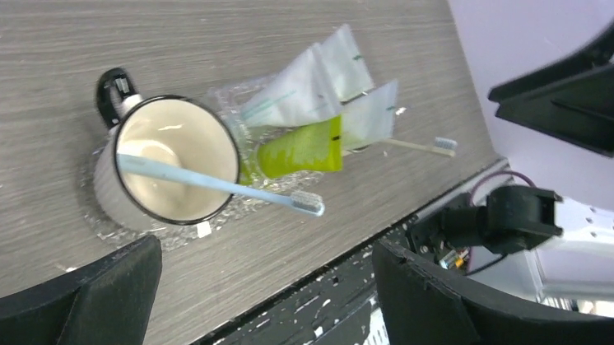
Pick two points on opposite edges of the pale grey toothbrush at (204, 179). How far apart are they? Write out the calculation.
Actual size ≈ 13.4 cm
Endpoints: (117, 159), (324, 207)
Apparent size = sqrt((324 - 117)^2 + (207 - 159)^2) = 212 px
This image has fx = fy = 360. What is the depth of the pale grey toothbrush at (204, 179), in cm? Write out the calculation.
Depth = focal length * actual size / apparent size = 360 * 13.4 / 212 = 22.8 cm
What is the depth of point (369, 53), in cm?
53.6
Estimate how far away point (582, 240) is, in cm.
43.4
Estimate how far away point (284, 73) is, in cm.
25.1
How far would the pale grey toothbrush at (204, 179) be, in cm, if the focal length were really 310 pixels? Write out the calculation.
Depth = focal length * actual size / apparent size = 310 * 13.4 / 212 = 19.6 cm
